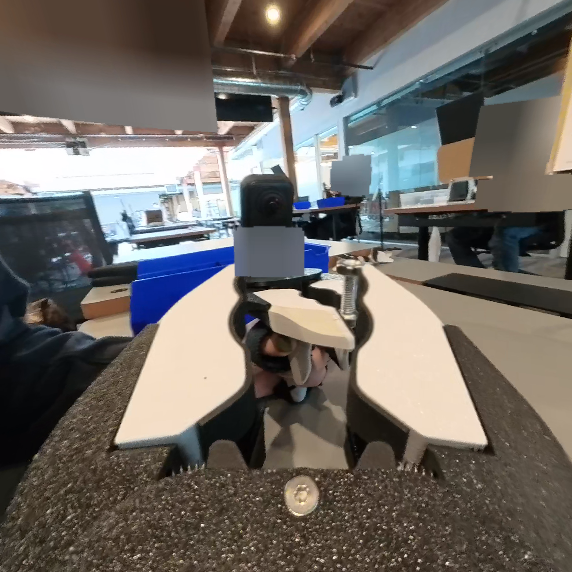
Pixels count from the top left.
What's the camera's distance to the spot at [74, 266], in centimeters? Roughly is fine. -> The spot at [74, 266] sits about 131 centimeters away.
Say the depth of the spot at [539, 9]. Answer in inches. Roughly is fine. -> Roughly 111 inches from the viewpoint.
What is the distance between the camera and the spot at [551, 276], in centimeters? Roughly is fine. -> Approximately 251 centimeters.
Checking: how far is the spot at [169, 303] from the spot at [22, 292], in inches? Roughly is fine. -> Approximately 5 inches.
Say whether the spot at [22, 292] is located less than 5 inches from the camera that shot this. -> No
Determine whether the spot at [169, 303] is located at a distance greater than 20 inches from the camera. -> No
